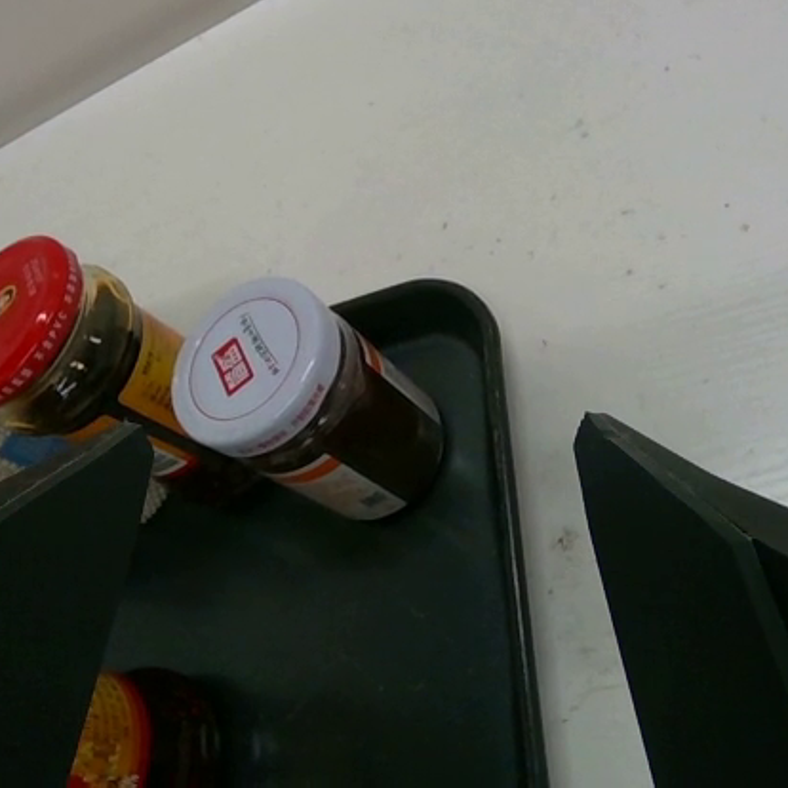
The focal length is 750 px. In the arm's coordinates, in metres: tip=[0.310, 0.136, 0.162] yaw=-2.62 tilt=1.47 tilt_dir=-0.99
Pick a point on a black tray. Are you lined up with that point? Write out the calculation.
Black tray: pixel (358, 653)
Going straight down, the gripper lands at: (579, 593)
Offset right in the picture ≈ -0.086 m
Offset up in the picture ≈ -0.011 m
Picture right, in the arm's axes = (cos(yaw), sin(yaw)) = (cos(-2.62), sin(-2.62)) = (-0.867, -0.498)
Picture up, in the arm's axes = (-sin(yaw), cos(yaw)) = (0.498, -0.867)
Move = offset right × picture right + offset up × picture up = -0.086 × (-0.867, -0.498) + (-0.011) × (0.498, -0.867) = (0.069, 0.052) m
Goal = tip + move = (0.310, 0.136) + (0.069, 0.052) = (0.379, 0.188) m
Length of the move = √(0.069² + 0.052²) = 0.086 m
Lined up (within 0.02 m)? 0.086 ≥ 0.02, so no
